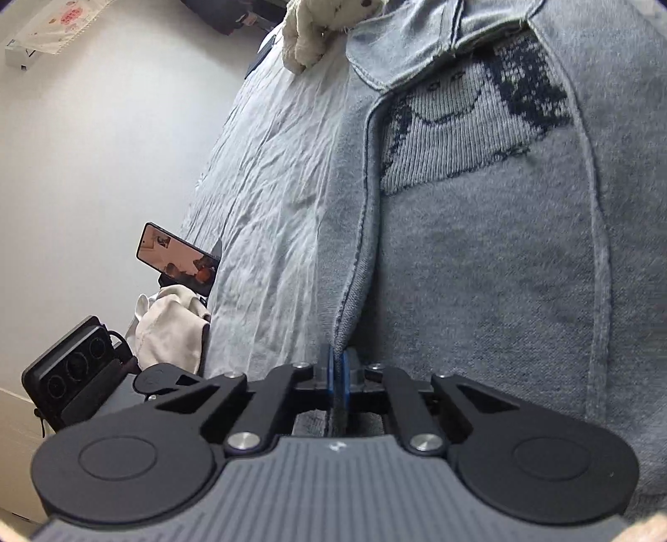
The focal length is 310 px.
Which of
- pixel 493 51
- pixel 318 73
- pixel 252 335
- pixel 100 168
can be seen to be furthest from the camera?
pixel 100 168

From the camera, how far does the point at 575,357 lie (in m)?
0.089

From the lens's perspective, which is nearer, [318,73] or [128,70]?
[318,73]

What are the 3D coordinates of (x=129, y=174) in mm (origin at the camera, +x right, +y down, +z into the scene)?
(-1178, -562, 1453)

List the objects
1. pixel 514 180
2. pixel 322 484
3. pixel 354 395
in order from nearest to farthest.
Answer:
pixel 322 484 → pixel 354 395 → pixel 514 180

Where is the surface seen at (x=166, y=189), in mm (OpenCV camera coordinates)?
(-981, -481, 1597)

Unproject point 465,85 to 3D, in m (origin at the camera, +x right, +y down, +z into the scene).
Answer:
(0.091, -0.128, 0.172)

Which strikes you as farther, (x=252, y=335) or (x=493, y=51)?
(x=252, y=335)

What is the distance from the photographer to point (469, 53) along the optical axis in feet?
0.586

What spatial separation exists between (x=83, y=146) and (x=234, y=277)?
1720 mm

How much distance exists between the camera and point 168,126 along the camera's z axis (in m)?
1.612

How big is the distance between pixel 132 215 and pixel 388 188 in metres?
1.729

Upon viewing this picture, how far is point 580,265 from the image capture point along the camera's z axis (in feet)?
0.318

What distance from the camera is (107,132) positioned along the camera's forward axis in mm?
1354

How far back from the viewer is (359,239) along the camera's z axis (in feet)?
0.669

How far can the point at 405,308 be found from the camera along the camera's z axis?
166 millimetres

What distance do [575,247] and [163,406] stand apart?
0.156 m

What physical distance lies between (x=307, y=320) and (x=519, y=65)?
0.797 feet

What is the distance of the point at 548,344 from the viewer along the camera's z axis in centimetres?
10.1

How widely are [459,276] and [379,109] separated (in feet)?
0.536

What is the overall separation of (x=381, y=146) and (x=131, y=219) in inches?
66.94

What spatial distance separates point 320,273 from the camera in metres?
0.232

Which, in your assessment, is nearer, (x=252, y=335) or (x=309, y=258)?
(x=309, y=258)
